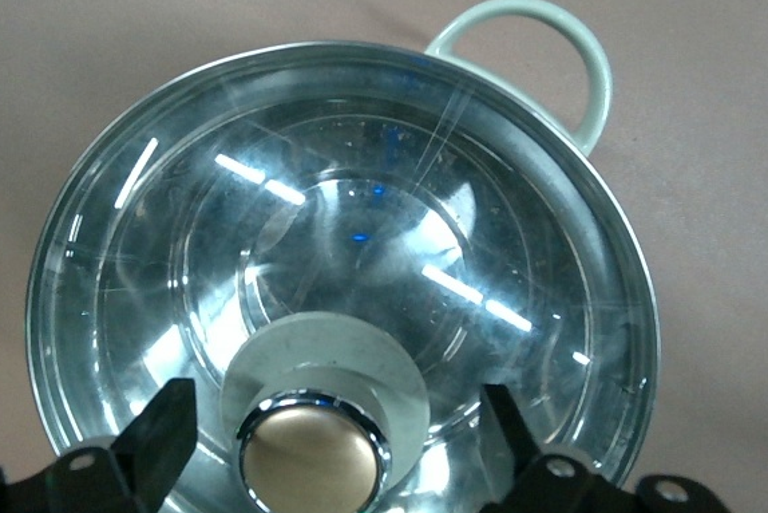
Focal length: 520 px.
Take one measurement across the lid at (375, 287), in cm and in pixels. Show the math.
Actual size ≈ 22.7 cm
Edges: (30, 285), (651, 289)
Size in pixels = √((651 − 30)² + (289 − 285)²) = 621 px
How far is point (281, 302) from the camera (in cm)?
27.1
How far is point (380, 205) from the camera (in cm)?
26.7
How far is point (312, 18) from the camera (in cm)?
30.1
